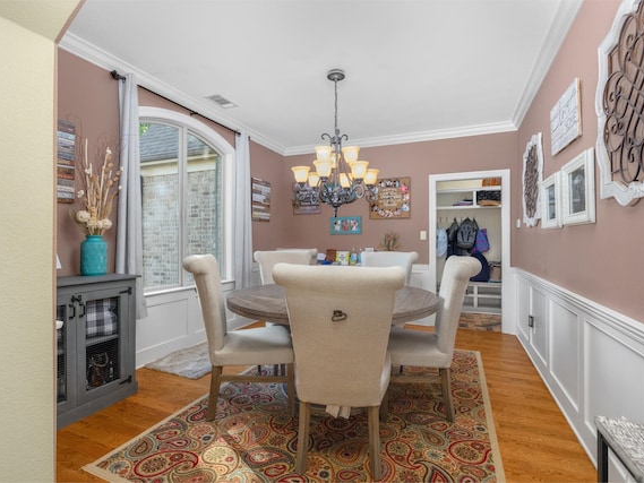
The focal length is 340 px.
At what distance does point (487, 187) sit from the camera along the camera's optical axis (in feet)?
16.2

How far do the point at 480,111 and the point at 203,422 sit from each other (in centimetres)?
395

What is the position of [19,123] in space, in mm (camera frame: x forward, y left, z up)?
(1062, 929, 362)

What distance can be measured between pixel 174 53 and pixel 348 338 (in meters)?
2.56

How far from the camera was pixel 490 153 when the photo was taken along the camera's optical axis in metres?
4.26

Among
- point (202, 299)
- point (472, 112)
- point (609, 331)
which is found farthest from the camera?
point (472, 112)

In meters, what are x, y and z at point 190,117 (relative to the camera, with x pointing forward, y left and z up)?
(3.62, 1.38, 1.31)

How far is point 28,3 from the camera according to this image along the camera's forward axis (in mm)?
1029

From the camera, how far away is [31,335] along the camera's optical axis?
1098mm

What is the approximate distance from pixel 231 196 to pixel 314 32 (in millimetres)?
2343

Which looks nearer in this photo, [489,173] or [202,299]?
[202,299]

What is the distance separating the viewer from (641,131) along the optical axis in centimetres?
130

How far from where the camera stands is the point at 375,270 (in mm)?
1417

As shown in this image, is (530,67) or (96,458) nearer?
(96,458)

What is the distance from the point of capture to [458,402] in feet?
7.81

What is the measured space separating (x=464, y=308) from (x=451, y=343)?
142 inches

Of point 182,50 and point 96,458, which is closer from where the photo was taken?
point 96,458

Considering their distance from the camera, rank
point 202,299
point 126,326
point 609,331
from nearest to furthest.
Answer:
point 609,331 < point 202,299 < point 126,326

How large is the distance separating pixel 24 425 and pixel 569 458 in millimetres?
2359

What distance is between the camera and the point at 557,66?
2.49 m

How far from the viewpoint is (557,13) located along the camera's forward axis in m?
2.17

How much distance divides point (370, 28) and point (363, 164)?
946 millimetres

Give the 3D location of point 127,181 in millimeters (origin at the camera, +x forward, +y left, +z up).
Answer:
(2799, 1579, 487)
